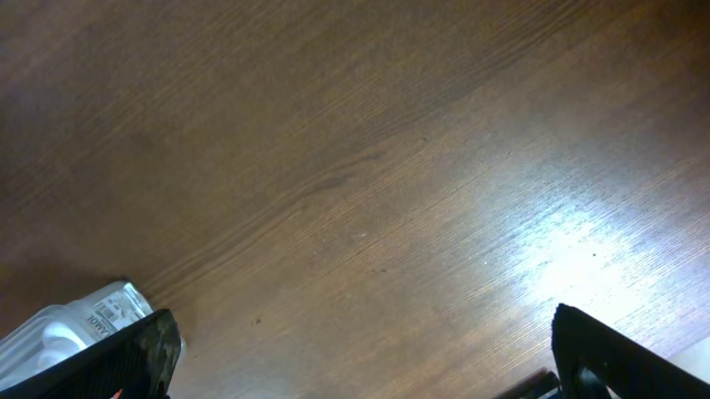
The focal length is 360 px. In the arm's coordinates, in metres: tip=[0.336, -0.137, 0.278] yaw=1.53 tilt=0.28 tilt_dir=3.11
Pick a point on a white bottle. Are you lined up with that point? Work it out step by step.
White bottle: pixel (70, 326)
Where the gripper would land: (354, 192)
Gap right in the image ≈ -0.241 m
Gap up in the image ≈ -0.104 m
Image right, in the arm's axes = (cos(yaw), sin(yaw)) = (cos(1.53), sin(1.53)) = (0.041, 0.999)
Image up, in the arm's axes = (-sin(yaw), cos(yaw)) = (-0.999, 0.041)
Move = gap right · image right + gap up · image up = -0.241 · (0.041, 0.999) + (-0.104) · (-0.999, 0.041) = (0.094, -0.245) m
Goal = tip + move = (0.336, -0.137) + (0.094, -0.245) = (0.430, -0.382) m
Length of the move = √(0.094² + (-0.245)²) = 0.262 m
Lined up (within 0.02 m)? 0.262 ≥ 0.02, so no
